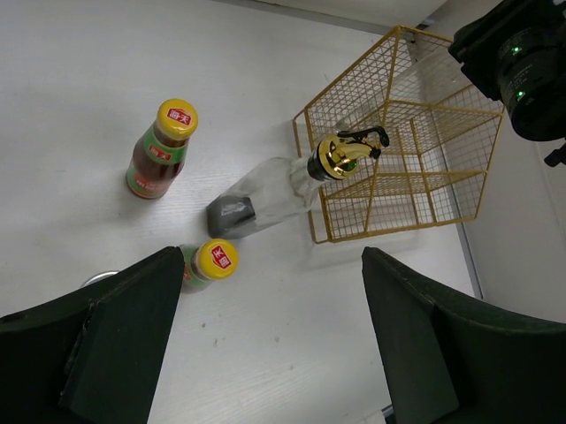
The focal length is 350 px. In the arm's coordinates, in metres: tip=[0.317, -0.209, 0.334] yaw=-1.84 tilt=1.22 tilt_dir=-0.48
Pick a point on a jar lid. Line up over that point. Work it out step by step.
Jar lid: pixel (178, 118)
Going straight down, the gripper lands at: (154, 294)
Offset right in the picture ≈ -0.022 m, ignoring height (the point only appears right of the landing spot because of the viewpoint)
Offset up in the picture ≈ 0.131 m
Picture right, in the arm's axes = (cos(yaw), sin(yaw)) = (cos(-1.84), sin(-1.84)) = (-0.266, -0.964)
Picture up, in the arm's axes = (-sin(yaw), cos(yaw)) = (0.964, -0.266)
Move = offset right × picture right + offset up × picture up = -0.022 × (-0.266, -0.964) + 0.131 × (0.964, -0.266) = (0.132, -0.014) m
New position = tip + move = (0.317, -0.209) + (0.132, -0.014) = (0.449, -0.223) m
Length of the move = √(0.132² + (-0.014)²) = 0.133 m
Lined up already (within 0.02 m)? 0.133 ≥ 0.02, so no
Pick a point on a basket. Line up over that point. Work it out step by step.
Basket: pixel (405, 87)
Going straight down, the gripper lands at: (154, 294)
Offset right in the picture ≈ 0.252 m
Offset up in the picture ≈ 0.251 m
Picture right, in the arm's axes = (cos(yaw), sin(yaw)) = (cos(-1.84), sin(-1.84)) = (-0.266, -0.964)
Picture up, in the arm's axes = (-sin(yaw), cos(yaw)) = (0.964, -0.266)
Move = offset right × picture right + offset up × picture up = 0.252 × (-0.266, -0.964) + 0.251 × (0.964, -0.266) = (0.175, -0.310) m
New position = tip + move = (0.317, -0.209) + (0.175, -0.310) = (0.492, -0.519) m
Length of the move = √(0.175² + (-0.310)²) = 0.356 m
Lined up already (within 0.02 m)? 0.356 ≥ 0.02, so no
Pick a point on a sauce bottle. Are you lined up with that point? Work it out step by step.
Sauce bottle: pixel (157, 158)
Going straight down, the gripper lands at: (154, 294)
Offset right in the picture ≈ -0.028 m
Offset up in the picture ≈ 0.119 m
Picture right, in the arm's axes = (cos(yaw), sin(yaw)) = (cos(-1.84), sin(-1.84)) = (-0.266, -0.964)
Picture up, in the arm's axes = (-sin(yaw), cos(yaw)) = (0.964, -0.266)
Move = offset right × picture right + offset up × picture up = -0.028 × (-0.266, -0.964) + 0.119 × (0.964, -0.266) = (0.122, -0.005) m
New position = tip + move = (0.317, -0.209) + (0.122, -0.005) = (0.439, -0.214) m
Length of the move = √(0.122² + (-0.005)²) = 0.122 m
Lined up (within 0.02 m)? 0.122 ≥ 0.02, so no
